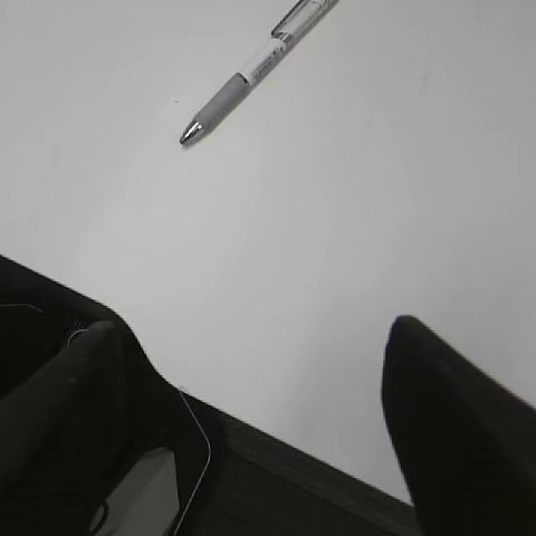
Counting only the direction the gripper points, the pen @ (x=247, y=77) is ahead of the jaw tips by 9.5 inches.
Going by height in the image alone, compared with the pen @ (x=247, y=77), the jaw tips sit lower.
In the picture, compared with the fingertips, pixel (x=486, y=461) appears lower.
